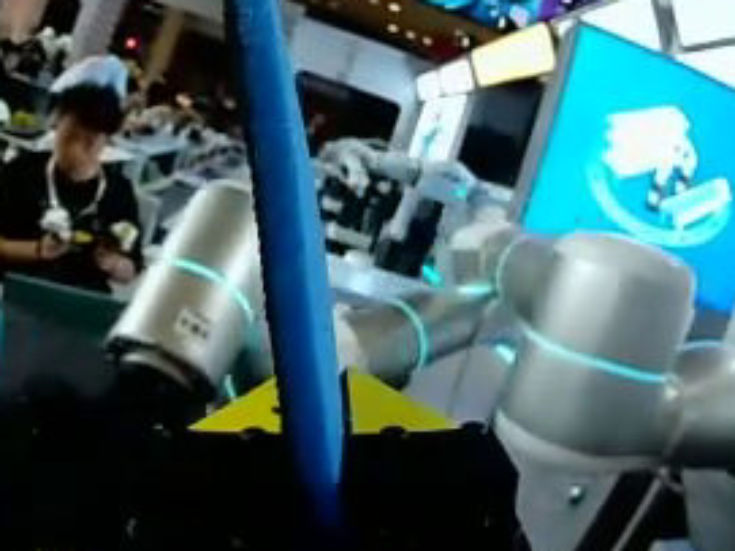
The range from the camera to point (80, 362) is 39.4 inches.
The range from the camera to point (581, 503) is 101.8 inches.
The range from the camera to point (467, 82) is 245.9 inches.
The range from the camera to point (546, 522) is 92.5 inches.
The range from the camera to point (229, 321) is 17.2 inches.
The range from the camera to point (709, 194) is 58.7 inches.
